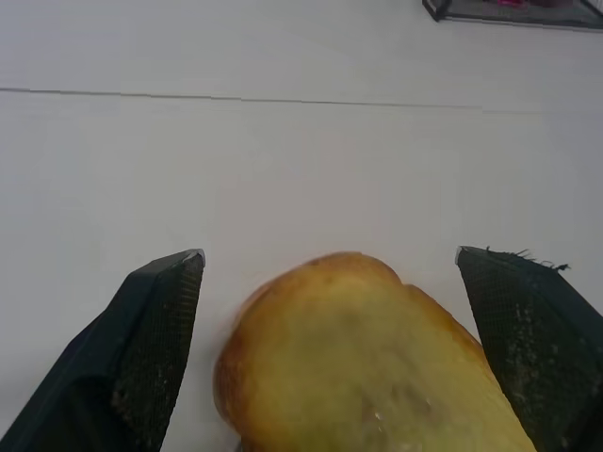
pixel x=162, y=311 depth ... 7.4 cm
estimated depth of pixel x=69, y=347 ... 6.3 cm
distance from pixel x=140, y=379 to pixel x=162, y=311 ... 1.3 cm
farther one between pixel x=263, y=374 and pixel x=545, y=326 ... pixel x=263, y=374
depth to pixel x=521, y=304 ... 7.4 cm
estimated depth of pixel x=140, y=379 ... 6.4 cm
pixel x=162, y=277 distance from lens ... 7.6 cm
